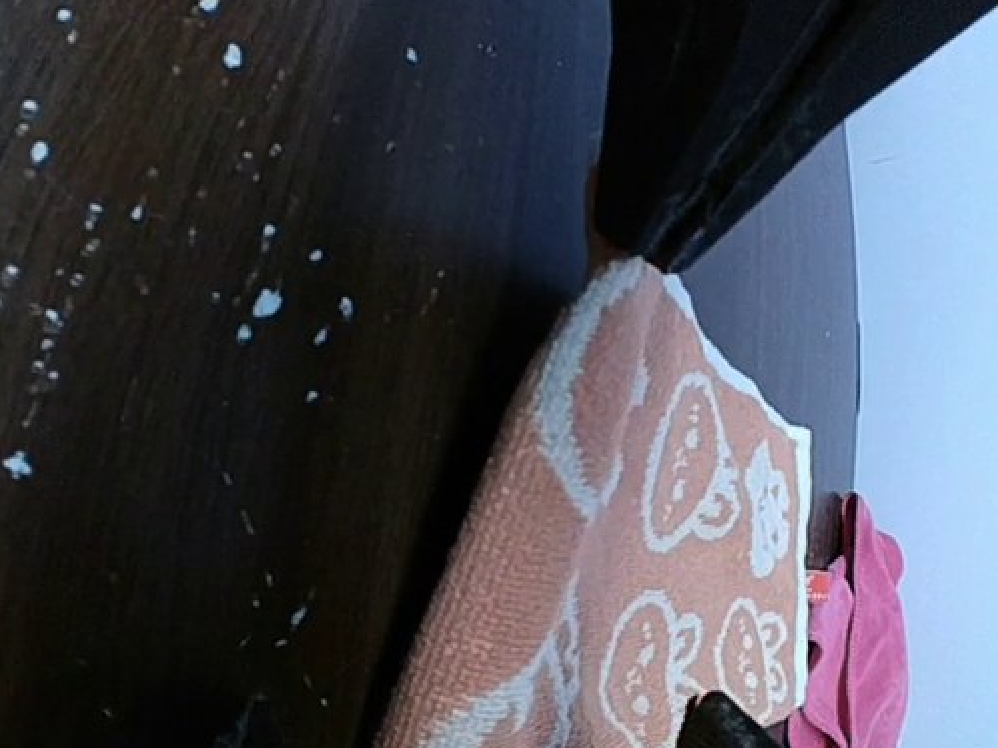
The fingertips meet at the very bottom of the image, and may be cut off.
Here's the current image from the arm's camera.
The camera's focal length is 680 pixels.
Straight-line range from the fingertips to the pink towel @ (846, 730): thirty-seven centimetres.
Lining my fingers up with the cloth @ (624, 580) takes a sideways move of three centimetres to the right.
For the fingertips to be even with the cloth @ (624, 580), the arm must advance six centimetres.
